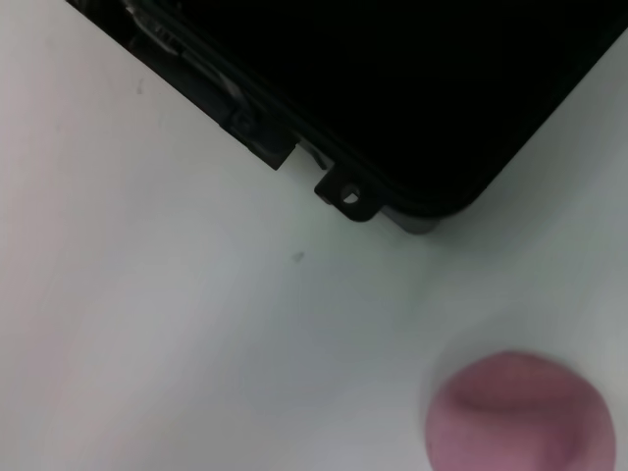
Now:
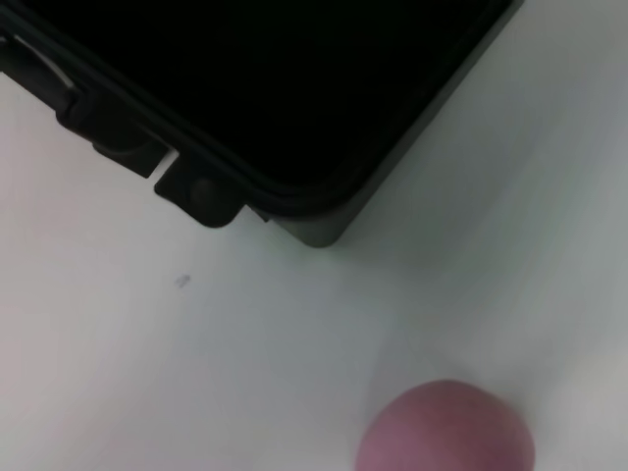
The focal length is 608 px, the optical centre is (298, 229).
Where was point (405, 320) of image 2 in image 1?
[486, 298]
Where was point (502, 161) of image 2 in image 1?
[578, 166]
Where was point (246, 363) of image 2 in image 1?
[349, 327]
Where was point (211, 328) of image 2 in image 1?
[320, 296]
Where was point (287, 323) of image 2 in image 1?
[384, 296]
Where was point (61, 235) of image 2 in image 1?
[198, 213]
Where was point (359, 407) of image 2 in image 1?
[443, 368]
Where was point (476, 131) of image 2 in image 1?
[556, 139]
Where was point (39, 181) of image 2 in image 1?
[181, 168]
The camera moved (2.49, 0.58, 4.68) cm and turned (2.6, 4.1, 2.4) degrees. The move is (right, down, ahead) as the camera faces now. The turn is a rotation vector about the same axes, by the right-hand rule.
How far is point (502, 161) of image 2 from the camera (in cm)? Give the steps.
Same point in image 1: (578, 166)
Lens distortion: small
With the camera's turn undone = (578, 166) rotated by (-2.6, -4.1, -2.4) degrees = (524, 185)
Shift in y = 185 − 161 = 24 px
Pixels from centre = 185 − 229 = -44 px
Depth = (focal length × move down − pixels from centre × move ahead) ÷ shift = (608 × 0.58 − (-44) × 4.68) ÷ 24 = (352.64 − (-205.92)) ÷ 24 = 558.56 ÷ 24 = 23.3 cm
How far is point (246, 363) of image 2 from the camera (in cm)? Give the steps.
Same point in image 1: (349, 327)
Lens distortion: small
With the camera's turn undone = (349, 327) rotated by (-2.6, -4.1, -2.4) degrees = (310, 354)
Shift in x = 310 − 246 = 64 px
Pixels from centre = 310 − 298 = 12 px
Depth = (focal length × move right − pixels from centre × move ahead) ÷ shift = (608 × 2.49 − 12 × 4.68) ÷ 64 = (1513.92 − 56.16) ÷ 64 = 1457.76 ÷ 64 = 22.8 cm
